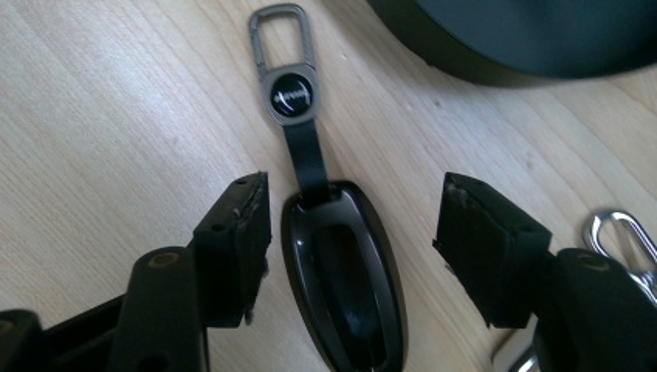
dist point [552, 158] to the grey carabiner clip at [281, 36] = 11.9 cm
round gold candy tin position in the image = no round gold candy tin in this image
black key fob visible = yes
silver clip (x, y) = [619, 233]
